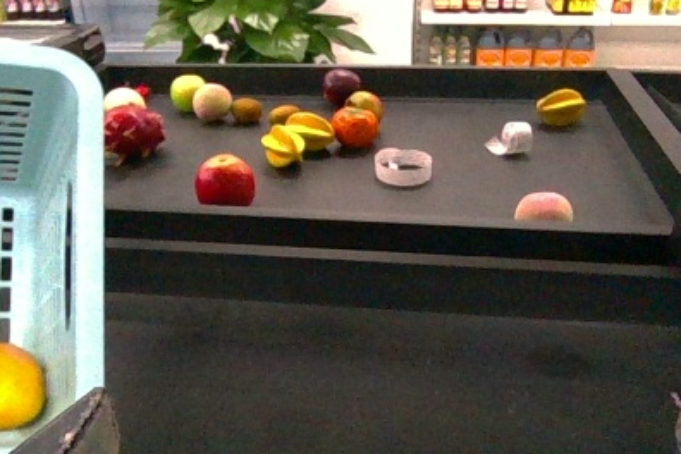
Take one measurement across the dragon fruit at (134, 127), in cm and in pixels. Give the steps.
Physical size ≈ 9.1 cm
Edge pixels: (134, 105), (134, 155)
Size in pixels = 155 - 105 = 50 px
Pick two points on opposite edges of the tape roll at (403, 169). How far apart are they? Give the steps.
Physical size ≈ 9.3 cm
Edge pixels: (375, 167), (430, 167)
Size in pixels = 430 - 375 = 55 px
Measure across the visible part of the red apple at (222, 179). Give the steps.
Physical size ≈ 9.0 cm
Edge pixels: (195, 179), (253, 179)
Size in pixels = 253 - 195 = 58 px
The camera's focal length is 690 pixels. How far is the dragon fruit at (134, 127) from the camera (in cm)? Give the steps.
Distance = focal length * physical size / size in pixels = 690 * 9.1 / 50 = 125.6 cm
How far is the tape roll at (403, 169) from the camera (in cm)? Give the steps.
Distance = focal length * physical size / size in pixels = 690 * 9.3 / 55 = 116.7 cm
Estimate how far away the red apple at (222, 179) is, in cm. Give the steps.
Distance = focal length * physical size / size in pixels = 690 * 9.0 / 58 = 107.1 cm
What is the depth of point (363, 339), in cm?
79.1
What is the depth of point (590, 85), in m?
1.454
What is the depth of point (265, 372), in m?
0.748
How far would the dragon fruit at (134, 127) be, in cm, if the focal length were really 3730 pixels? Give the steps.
Distance = focal length * physical size / size in pixels = 3730 * 9.1 / 50 = 678.9 cm
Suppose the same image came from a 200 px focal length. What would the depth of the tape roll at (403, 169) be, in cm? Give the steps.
Distance = focal length * physical size / size in pixels = 200 * 9.3 / 55 = 33.8 cm
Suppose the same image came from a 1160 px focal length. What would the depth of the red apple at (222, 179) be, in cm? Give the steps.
Distance = focal length * physical size / size in pixels = 1160 * 9.0 / 58 = 180.0 cm
